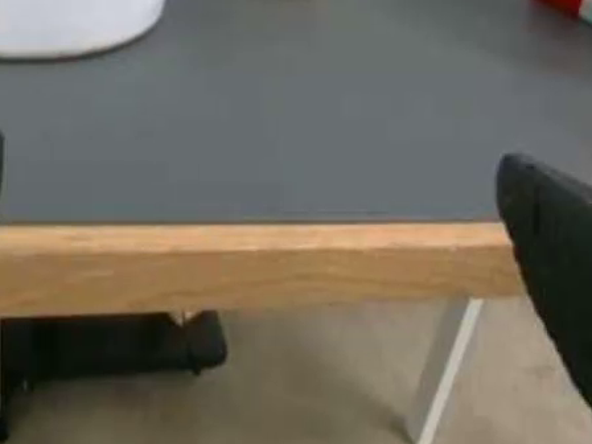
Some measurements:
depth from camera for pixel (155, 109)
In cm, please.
32.0 cm
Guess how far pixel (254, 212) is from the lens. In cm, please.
28.0 cm
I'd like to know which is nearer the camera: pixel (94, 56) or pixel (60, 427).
pixel (94, 56)
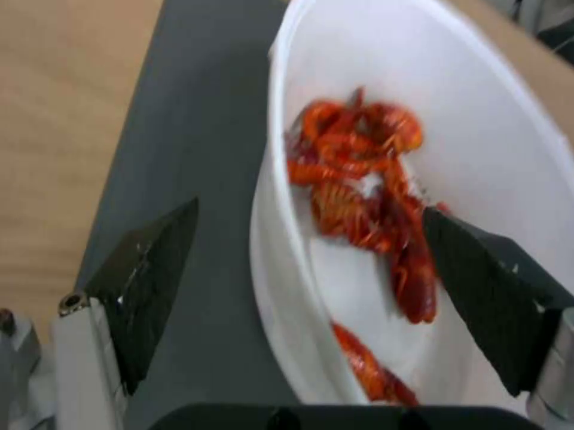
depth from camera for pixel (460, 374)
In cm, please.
19.9 cm
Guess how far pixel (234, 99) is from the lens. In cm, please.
22.3 cm
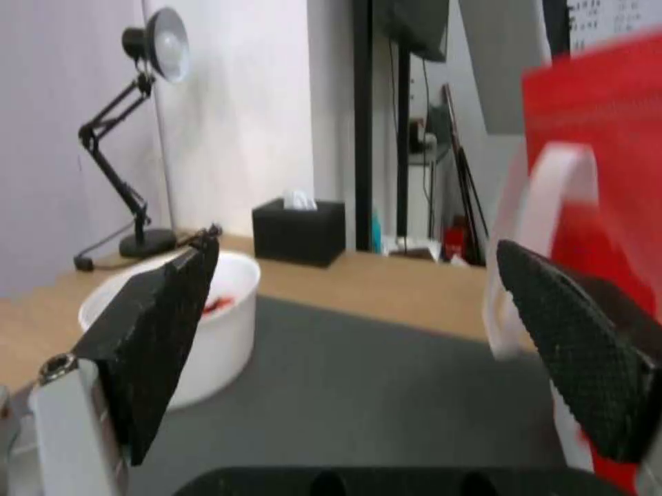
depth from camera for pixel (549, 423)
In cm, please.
37.5 cm
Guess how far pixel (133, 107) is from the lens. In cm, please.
85.5 cm
